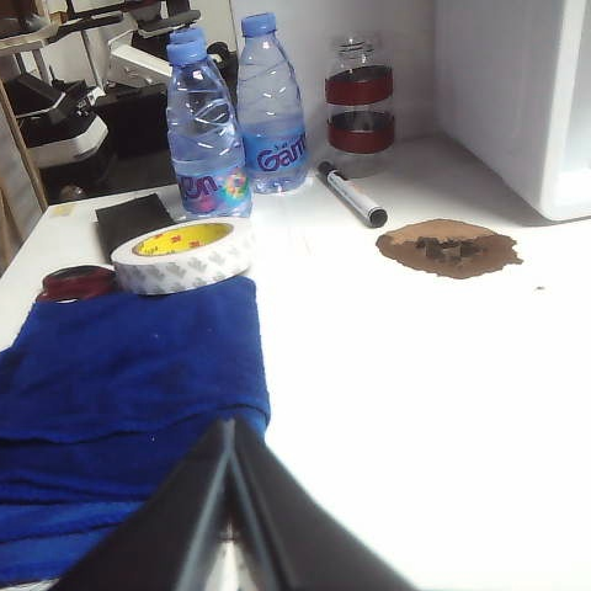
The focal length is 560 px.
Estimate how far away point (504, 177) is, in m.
0.488
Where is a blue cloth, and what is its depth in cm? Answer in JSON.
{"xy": [48, 440], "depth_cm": 33.0}
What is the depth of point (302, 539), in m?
0.061
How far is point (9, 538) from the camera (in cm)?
29.9
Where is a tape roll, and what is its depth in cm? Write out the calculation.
Position in the image: (190, 255)
Edges: (116, 274), (251, 240)
Size in the image = √((251 - 116)² + (274 - 240)²) = 139 px
Real size ≈ 11.1 cm
Distance from the camera = focal length · real size / size in the image = 560 · 11.1 / 139 = 44.7 cm
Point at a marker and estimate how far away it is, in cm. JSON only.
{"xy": [373, 214], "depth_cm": 48.7}
